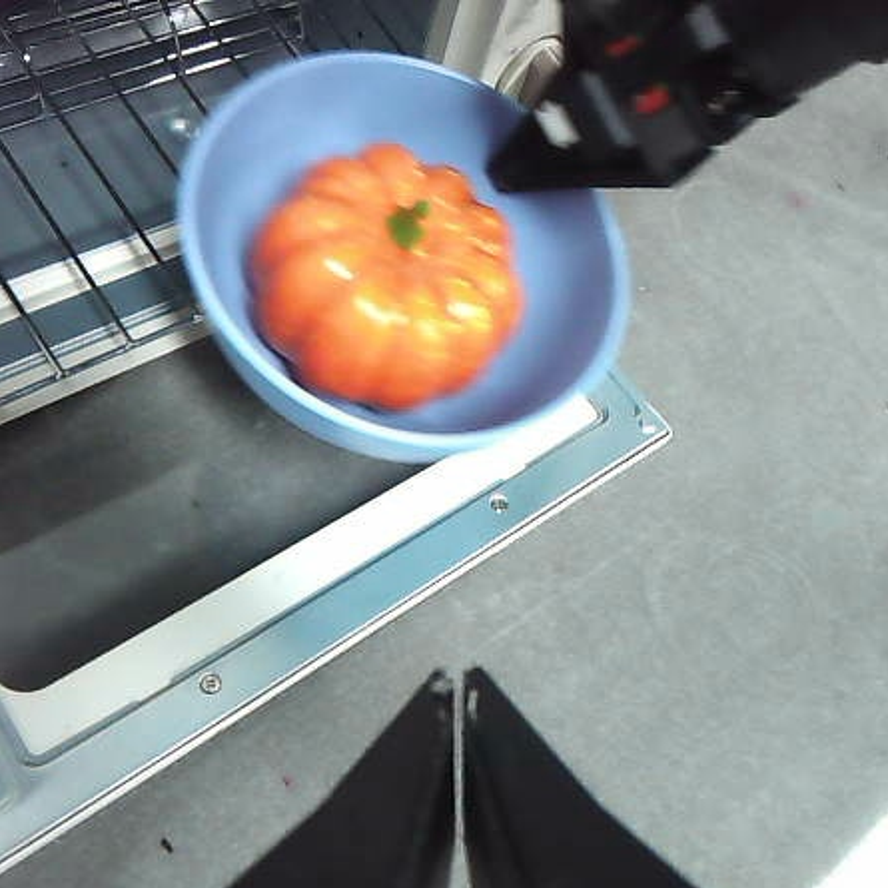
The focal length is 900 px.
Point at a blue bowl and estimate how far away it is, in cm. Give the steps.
Position in the image: (284, 142)
Endpoints: (237, 89), (541, 416)
Size in pixels = √((541 − 237)² + (416 − 89)²) = 446 px
Physical size ≈ 13.9 cm
Depth = focal length × physical size ÷ size in pixels = 900 × 13.9 ÷ 446 = 28.0 cm
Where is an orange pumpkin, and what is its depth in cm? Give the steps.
Position in the image: (384, 270)
Endpoints: (294, 189), (479, 374)
Size in pixels = √((479 − 294)² + (374 − 189)²) = 262 px
Physical size ≈ 8.4 cm
Depth = focal length × physical size ÷ size in pixels = 900 × 8.4 ÷ 262 = 28.9 cm
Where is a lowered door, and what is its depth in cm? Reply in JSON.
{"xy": [304, 599], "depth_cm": 30.9}
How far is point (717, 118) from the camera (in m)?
0.277
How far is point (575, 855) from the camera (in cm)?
7.5
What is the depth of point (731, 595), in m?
0.397
